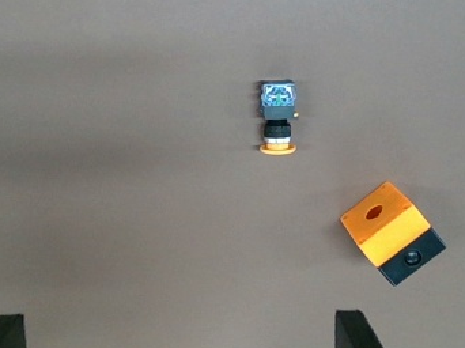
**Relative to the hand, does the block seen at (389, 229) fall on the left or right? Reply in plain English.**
Horizontally, the block seen at (389, 229) is offset from the gripper to the right.

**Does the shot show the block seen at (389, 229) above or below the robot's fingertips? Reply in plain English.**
The block seen at (389, 229) appears above the robot's fingertips in the shot.

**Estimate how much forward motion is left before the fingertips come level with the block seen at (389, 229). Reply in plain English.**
In the pointing direction, the distance still to close between the jaws and the block seen at (389, 229) is 0.363 metres.

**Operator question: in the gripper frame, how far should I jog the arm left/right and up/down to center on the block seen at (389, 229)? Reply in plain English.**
The sideways and vertical offset from the gripper's axis to the block seen at (389, 229) is 0.192 metres right and 0.084 metres down.

